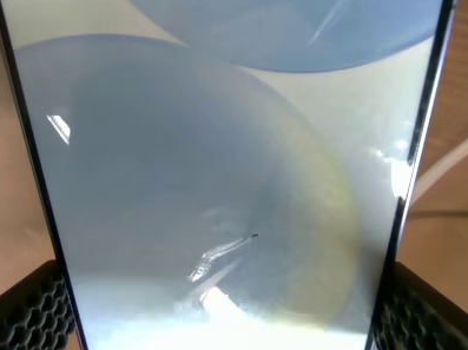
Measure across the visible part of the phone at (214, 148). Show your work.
True size ≈ 7.6 cm
Endpoints: (28, 148), (421, 148)
Apparent size = 421 − 28 = 393 px
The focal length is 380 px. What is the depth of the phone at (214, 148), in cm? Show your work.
Depth = focal length × true size / apparent size = 380 × 7.6 / 393 = 7.3 cm
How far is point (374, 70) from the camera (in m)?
0.066
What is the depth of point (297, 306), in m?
0.090
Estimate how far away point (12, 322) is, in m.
0.066
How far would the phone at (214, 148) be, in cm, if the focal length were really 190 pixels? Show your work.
Depth = focal length × true size / apparent size = 190 × 7.6 / 393 = 3.7 cm
